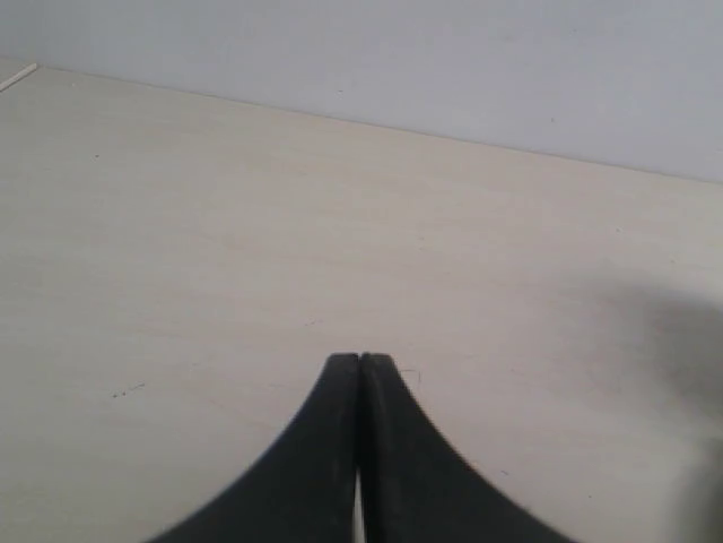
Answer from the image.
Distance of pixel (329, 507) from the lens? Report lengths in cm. Approx. 6.4 centimetres.
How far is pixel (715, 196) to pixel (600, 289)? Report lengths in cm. Approx. 29.0 centimetres.
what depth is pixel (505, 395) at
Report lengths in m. Approx. 0.354 metres.
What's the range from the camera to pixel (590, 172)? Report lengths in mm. Approx. 644 millimetres.
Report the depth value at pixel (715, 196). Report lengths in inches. Approx. 25.3 inches.
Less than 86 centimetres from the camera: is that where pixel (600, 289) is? Yes.
